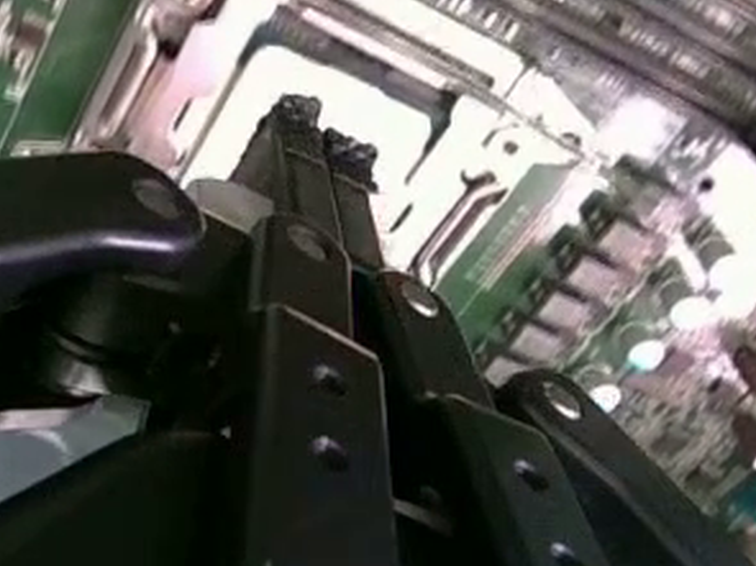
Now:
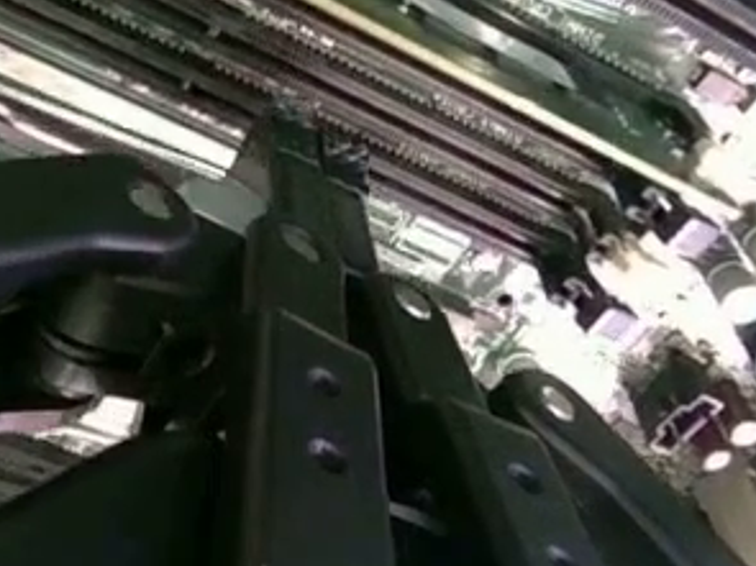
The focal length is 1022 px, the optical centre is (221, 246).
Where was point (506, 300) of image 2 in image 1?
[707, 185]
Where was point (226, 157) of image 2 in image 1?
[477, 45]
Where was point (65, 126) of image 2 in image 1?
[343, 16]
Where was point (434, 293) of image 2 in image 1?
[646, 176]
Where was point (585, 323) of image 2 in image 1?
out of view
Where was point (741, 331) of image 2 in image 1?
out of view
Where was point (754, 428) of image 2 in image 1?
out of view
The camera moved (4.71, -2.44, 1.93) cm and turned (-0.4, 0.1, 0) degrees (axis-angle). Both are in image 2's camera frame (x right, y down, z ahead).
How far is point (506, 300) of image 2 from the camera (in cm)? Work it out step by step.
Match in image 1: (707, 185)
Lens distortion: small
With the camera's turn undone = (707, 185) rotated by (0.4, -0.1, 0) degrees = (705, 178)
Parallax in x = 705 - 506 = 199 px
Pixels from centre = 705 - 221 = 484 px
Depth = (focal length * move right - pixels from centre * move ahead) / parallax = (1022 * 4.71 - 484 * 1.93) / 199 = (4813.62 - 934.12) / 199 = 3879.5 / 199 = 19.5 cm
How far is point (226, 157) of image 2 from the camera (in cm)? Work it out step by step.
Match in image 1: (477, 45)
Lens distortion: small
With the camera's turn undone = (477, 45) rotated by (0.4, -0.1, 0) degrees = (475, 38)
Parallax in x = 475 - 226 = 249 px
Pixels from centre = 475 - 221 = 254 px
Depth = (focal length * move right - pixels from centre * move ahead) / parallax = (1022 * 4.71 - 254 * 1.93) / 249 = (4813.62 - 490.22) / 249 = 4323.4 / 249 = 17.4 cm
